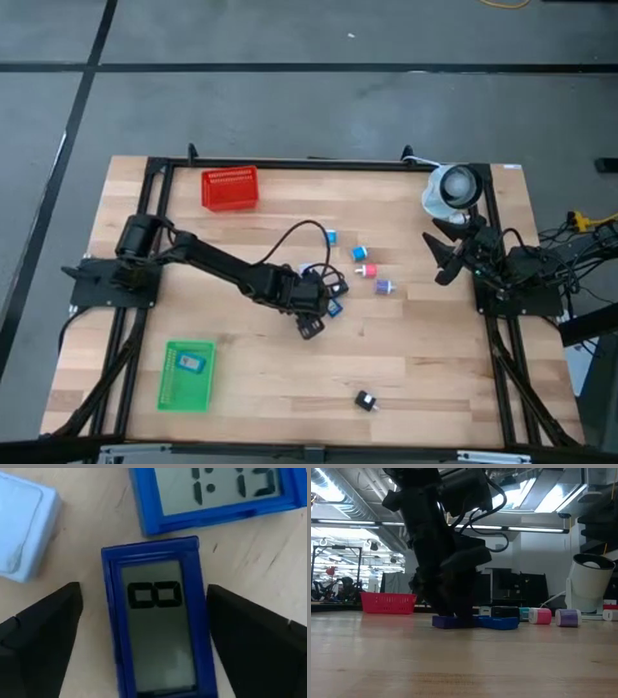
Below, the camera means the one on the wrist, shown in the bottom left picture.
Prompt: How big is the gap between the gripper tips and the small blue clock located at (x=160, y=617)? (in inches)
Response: 0.7 in.

